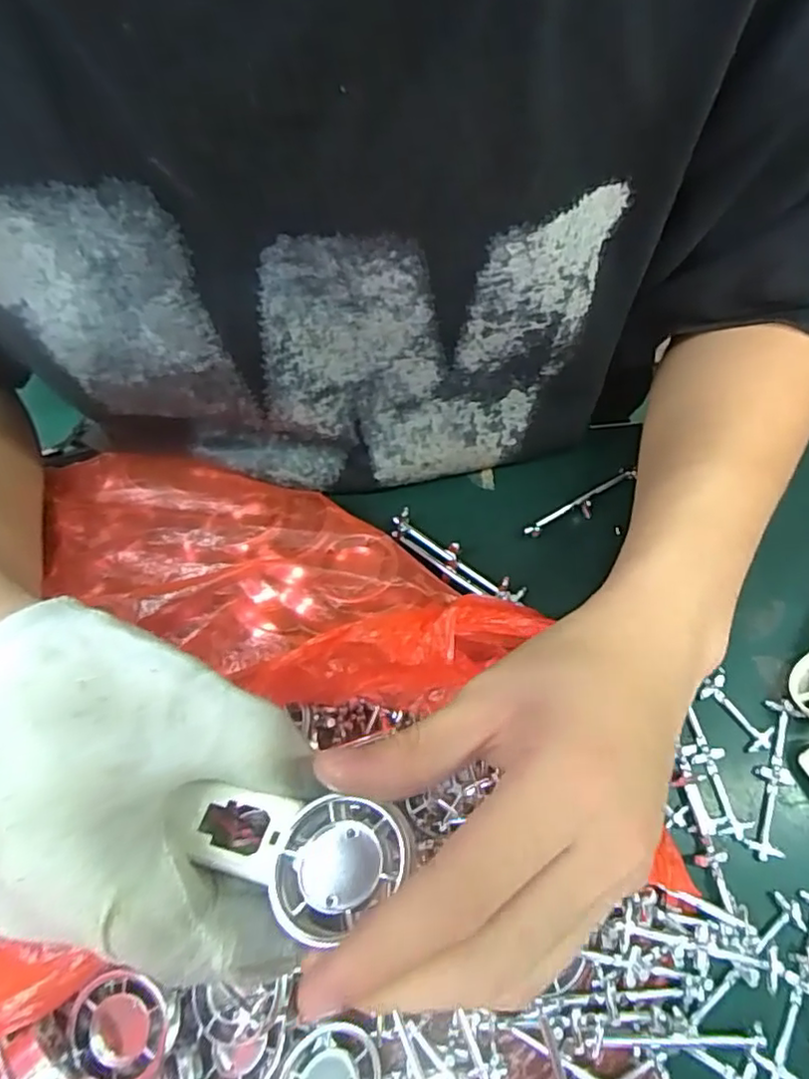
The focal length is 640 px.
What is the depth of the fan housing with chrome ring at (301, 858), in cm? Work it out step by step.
Edge pixels: (190, 858), (413, 858)
Real size ≈ 6.4 cm
Size in the image = 413 - 190 = 223 px
Distance = focal length · real size / size in the image = 640 · 6.4 / 223 = 18.4 cm
